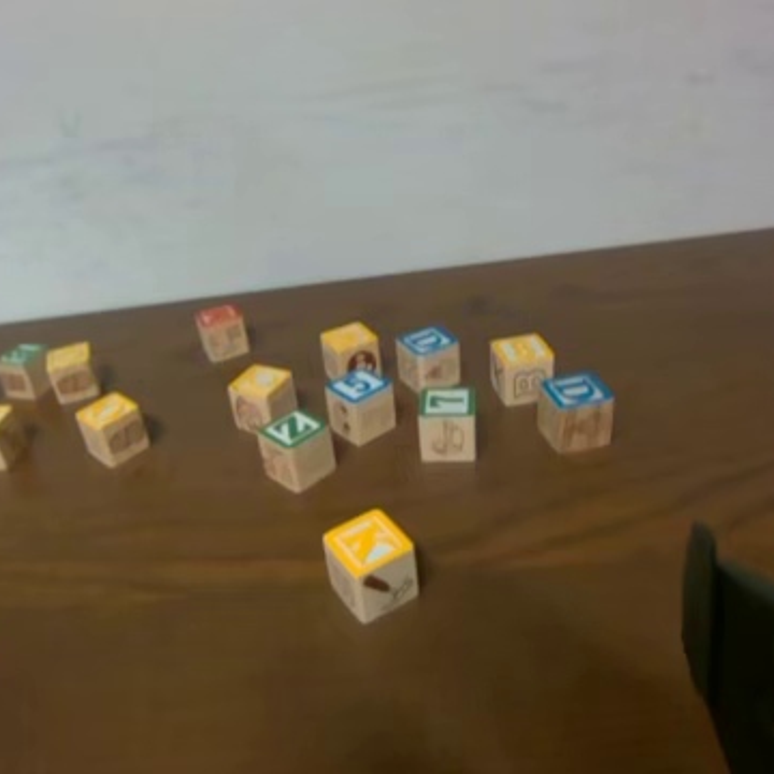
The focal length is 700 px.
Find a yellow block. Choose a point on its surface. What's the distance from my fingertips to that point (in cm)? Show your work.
Where the fingertips would meet: pixel (316, 640), depth ≈ 9.5 cm
Yellow block: pixel (364, 540), depth ≈ 30.7 cm
Ahead = object depth − fingertip depth = 30.7 − 9.5 = 21.2 cm
Right of the fingertips ≈ 2.1 cm
Down from the fingertips ≈ 3.4 cm
Straight-line distance = √(ahead² + right² + down²) = √(21.2² + 2.1² + 3.4²) = 21.6 cm
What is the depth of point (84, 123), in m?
0.564
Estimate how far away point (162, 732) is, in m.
0.275
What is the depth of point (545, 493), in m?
0.361
